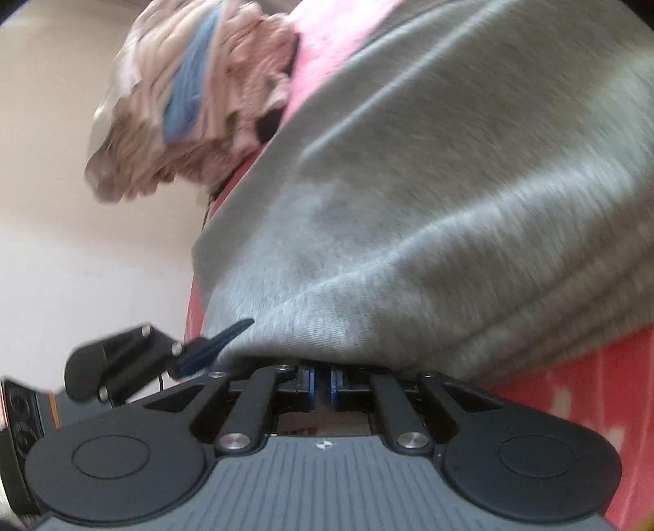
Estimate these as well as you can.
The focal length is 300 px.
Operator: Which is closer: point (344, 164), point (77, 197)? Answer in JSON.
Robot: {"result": "point (344, 164)"}
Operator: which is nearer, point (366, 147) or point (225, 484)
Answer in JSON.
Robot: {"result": "point (225, 484)"}
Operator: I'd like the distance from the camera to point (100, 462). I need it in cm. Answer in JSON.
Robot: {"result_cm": 3.9}
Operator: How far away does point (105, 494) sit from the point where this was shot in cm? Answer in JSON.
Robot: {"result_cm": 3.2}
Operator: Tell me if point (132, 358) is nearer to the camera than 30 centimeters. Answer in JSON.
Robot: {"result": true}
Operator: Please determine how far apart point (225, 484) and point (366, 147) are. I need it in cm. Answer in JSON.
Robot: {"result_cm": 15.4}
